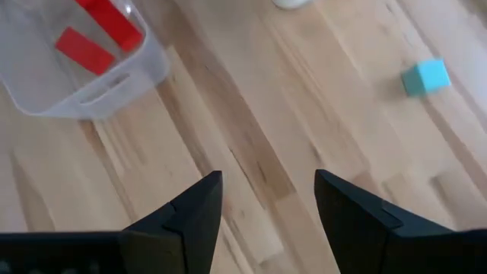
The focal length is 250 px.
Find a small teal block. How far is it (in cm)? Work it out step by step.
Pixel: (424, 78)
Opposite edges: (420, 62), (430, 93)
Apparent size = √((430 − 420)² + (93 − 62)²) = 33 px
True size ≈ 3.4 cm
Distance from the camera = focal length × true size ÷ apparent size = 250 × 3.4 ÷ 33 = 25.8 cm
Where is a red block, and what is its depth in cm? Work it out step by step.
Pixel: (87, 53)
Opposite edges: (77, 62), (91, 41)
Apparent size = √((91 − 77)² + (62 − 41)²) = 25 px
True size ≈ 3.1 cm
Distance from the camera = focal length × true size ÷ apparent size = 250 × 3.1 ÷ 25 = 31.0 cm
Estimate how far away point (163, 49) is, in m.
0.310
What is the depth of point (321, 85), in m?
0.297
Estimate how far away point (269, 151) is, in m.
0.291
